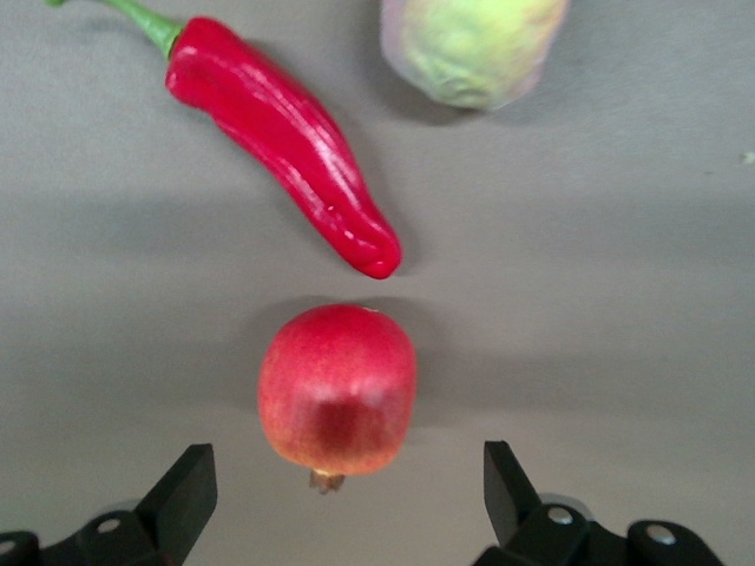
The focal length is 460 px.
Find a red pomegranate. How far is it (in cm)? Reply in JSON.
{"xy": [337, 389], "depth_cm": 19.5}
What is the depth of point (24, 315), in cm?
25.5
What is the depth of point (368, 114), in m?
0.218
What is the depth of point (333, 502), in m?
0.281
